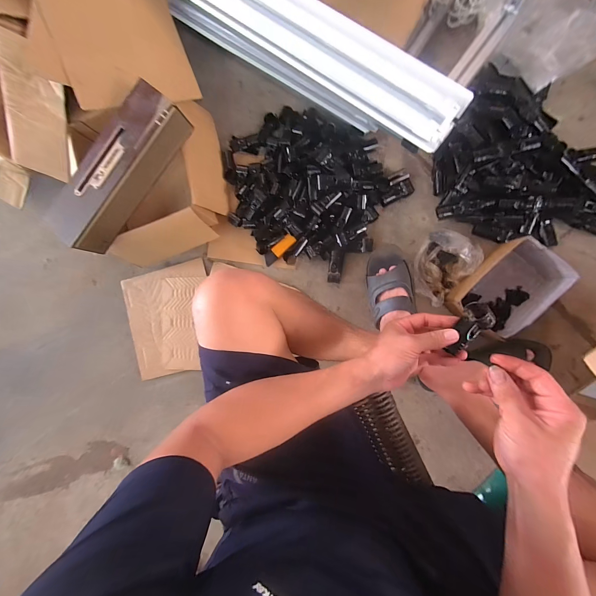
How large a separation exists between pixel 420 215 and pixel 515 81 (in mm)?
385

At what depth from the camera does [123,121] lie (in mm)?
581

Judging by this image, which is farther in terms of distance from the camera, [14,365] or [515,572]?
[14,365]

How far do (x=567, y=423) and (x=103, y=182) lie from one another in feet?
2.797

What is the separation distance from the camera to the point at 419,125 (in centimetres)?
51.9

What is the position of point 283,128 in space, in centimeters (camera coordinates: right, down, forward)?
(-4.0, -45.9, 73.4)

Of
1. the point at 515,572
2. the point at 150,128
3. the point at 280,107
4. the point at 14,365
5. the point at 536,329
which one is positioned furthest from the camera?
the point at 14,365

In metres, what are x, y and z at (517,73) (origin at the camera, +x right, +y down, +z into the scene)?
(0.525, -0.537, 0.649)

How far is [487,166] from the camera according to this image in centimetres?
61.6

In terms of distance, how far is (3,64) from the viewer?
0.627 metres

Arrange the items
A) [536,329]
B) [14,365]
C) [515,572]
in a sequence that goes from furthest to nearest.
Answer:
[14,365]
[536,329]
[515,572]

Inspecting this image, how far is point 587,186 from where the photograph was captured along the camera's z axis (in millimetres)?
592

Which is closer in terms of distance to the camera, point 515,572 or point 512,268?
point 515,572

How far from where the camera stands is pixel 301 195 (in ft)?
2.227

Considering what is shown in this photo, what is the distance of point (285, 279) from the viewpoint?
0.744 m

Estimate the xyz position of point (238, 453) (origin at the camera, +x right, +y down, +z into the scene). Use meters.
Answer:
(-0.077, 0.199, 0.348)

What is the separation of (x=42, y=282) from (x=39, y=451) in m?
0.566

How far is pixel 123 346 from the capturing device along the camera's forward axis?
34.21 inches

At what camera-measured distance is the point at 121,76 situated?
653 millimetres

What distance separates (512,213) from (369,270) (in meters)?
0.337

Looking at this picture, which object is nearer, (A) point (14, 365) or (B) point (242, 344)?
(B) point (242, 344)

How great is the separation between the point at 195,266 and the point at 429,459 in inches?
31.47

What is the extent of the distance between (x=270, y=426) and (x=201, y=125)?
0.718 meters
